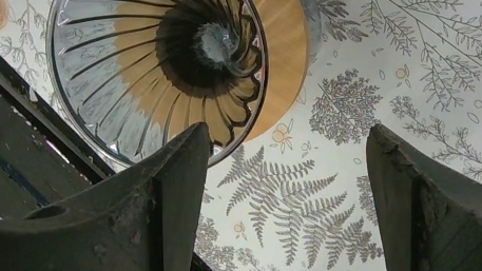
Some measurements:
The sideways correction needed to align the end effector with the round wooden stand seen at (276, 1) is 0.005 m to the left.
Depth-wise, along the approach, the round wooden stand lies in front of the fingers by 0.095 m.
